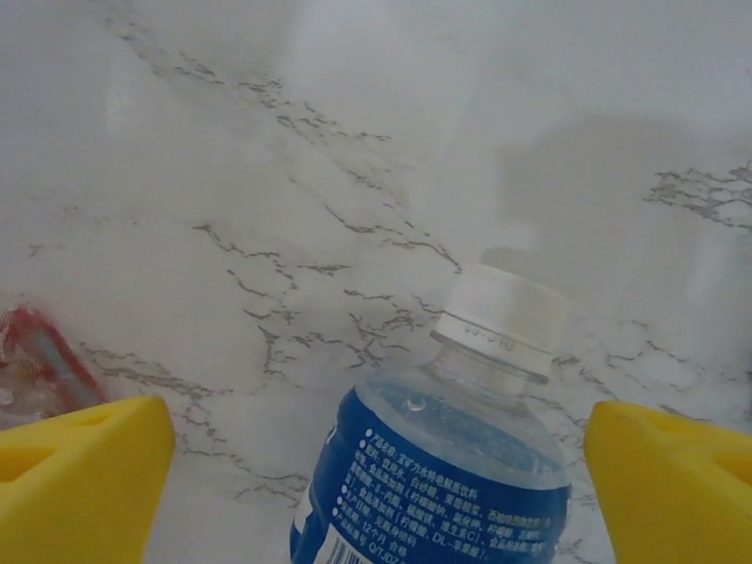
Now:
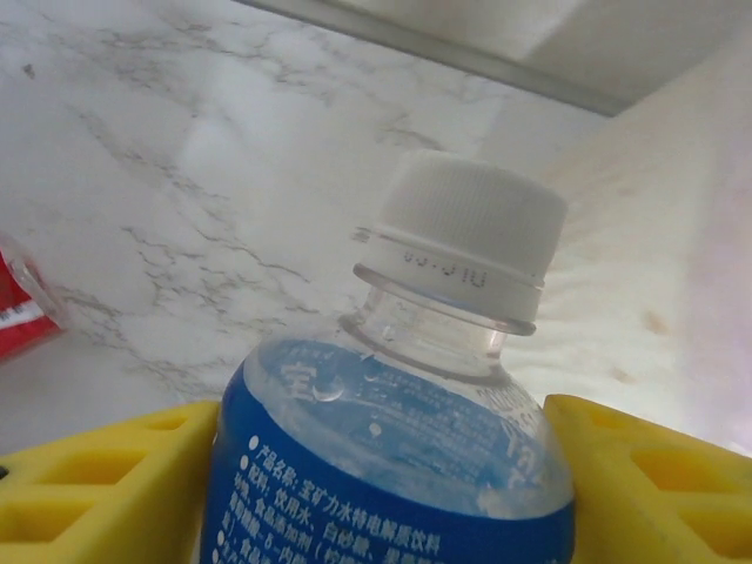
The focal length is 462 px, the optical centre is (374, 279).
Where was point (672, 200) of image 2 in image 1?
out of view
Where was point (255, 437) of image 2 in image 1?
on the gripper
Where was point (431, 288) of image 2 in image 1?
moved
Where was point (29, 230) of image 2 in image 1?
[34, 249]
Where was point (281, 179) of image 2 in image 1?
[494, 81]
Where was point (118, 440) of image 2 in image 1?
on the gripper
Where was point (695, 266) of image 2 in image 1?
out of view
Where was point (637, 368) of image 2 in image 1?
out of view
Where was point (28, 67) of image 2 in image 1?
out of view
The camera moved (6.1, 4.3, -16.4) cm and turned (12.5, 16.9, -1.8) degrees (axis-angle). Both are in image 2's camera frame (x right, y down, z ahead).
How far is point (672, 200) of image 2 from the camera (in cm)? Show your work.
Same point in image 1: out of view, so can't triangulate
Estimated depth ~ 14.7 cm
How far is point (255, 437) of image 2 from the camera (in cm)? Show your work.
Same point in image 1: it moves with the camera, so can't triangulate
Estimated depth ~ 6.9 cm
